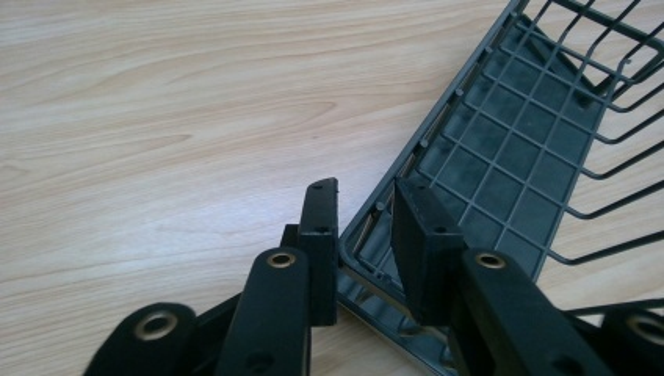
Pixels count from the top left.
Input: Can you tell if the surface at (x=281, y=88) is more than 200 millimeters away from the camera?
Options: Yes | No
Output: Yes
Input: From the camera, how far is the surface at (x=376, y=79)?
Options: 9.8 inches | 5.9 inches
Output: 9.8 inches
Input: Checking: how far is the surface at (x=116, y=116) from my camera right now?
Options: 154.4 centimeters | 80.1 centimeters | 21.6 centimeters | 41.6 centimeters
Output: 21.6 centimeters
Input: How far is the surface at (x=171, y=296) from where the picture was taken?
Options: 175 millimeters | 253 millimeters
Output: 175 millimeters
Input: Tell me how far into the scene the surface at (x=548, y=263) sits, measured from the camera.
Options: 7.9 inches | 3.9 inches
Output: 7.9 inches
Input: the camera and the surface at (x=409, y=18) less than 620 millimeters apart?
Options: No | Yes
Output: Yes
